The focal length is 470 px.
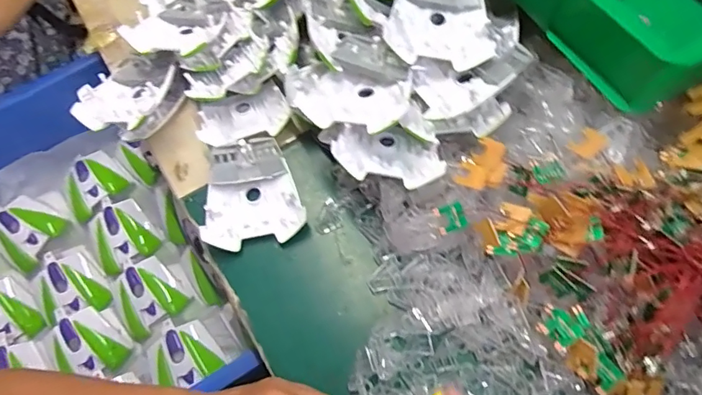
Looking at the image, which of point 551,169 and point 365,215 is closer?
point 551,169

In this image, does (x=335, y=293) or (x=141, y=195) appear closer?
(x=335, y=293)

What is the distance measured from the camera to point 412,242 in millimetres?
439

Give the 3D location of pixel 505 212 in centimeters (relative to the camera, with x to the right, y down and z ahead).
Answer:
(13.4, 1.3, 40.9)

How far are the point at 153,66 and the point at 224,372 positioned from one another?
0.35 m

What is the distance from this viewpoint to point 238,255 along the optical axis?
1.561 feet

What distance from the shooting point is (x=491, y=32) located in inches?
17.58

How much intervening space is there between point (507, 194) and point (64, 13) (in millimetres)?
786

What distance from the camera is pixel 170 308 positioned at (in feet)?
2.11

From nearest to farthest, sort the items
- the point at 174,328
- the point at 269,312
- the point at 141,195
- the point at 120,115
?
the point at 269,312 < the point at 120,115 < the point at 174,328 < the point at 141,195

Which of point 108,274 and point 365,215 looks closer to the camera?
point 365,215

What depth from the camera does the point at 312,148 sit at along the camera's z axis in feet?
1.72

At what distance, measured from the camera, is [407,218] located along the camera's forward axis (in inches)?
17.48

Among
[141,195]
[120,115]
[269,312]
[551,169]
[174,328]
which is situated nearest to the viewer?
[551,169]

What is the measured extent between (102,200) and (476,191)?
21.24 inches

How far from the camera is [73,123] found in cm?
69.1

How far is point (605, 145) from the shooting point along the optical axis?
0.40 meters

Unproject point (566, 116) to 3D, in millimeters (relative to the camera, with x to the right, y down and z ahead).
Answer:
(199, -75, 435)

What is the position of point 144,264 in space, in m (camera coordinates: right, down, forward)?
(-0.284, 0.092, 0.651)

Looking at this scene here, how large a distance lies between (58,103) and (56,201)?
0.15 m

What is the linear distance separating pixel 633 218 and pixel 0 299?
0.75 m

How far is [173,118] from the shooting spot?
0.53 meters

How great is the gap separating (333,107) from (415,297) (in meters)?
0.19
